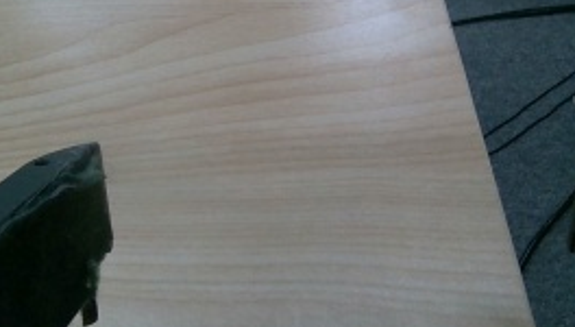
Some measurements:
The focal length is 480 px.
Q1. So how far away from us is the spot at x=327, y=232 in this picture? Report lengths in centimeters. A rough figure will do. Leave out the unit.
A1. 13

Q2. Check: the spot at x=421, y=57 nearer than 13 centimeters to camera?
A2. no

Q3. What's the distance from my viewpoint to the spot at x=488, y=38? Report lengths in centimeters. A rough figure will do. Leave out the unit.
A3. 112

